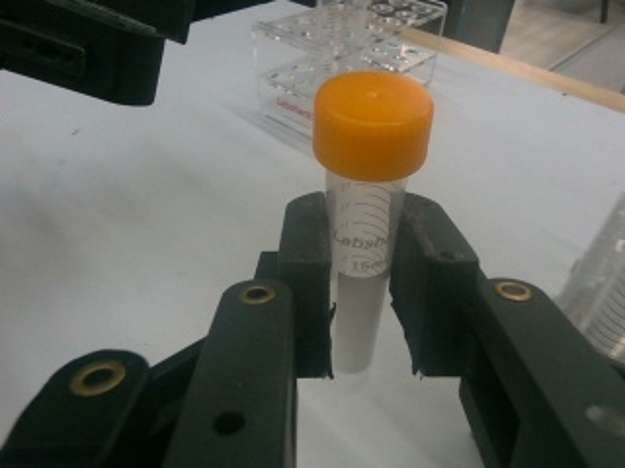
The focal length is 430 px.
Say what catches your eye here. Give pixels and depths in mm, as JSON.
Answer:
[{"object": "orange cap", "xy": [370, 176], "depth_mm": 68}]

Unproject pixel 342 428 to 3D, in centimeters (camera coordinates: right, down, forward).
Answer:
(1.3, 8.2, 17.8)

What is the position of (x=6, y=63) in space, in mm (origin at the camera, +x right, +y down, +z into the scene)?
(-87, -49, 124)

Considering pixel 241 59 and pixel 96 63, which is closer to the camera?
pixel 96 63

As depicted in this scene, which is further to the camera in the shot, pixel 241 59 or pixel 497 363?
pixel 241 59

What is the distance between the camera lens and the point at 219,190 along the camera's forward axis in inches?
11.46

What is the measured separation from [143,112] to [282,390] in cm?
36.2

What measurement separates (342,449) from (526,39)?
285.9cm

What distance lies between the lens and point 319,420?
7.11 inches

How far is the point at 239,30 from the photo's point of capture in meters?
0.51

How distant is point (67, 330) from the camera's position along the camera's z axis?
0.21 meters

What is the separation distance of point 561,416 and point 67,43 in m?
0.14

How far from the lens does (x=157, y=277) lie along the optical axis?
0.24 meters

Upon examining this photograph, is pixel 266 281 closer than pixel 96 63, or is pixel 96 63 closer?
pixel 266 281

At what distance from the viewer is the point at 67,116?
35.6 centimetres

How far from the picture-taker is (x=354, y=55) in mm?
300

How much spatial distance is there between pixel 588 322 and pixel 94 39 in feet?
0.51

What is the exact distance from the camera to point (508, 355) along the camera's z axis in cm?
5.9
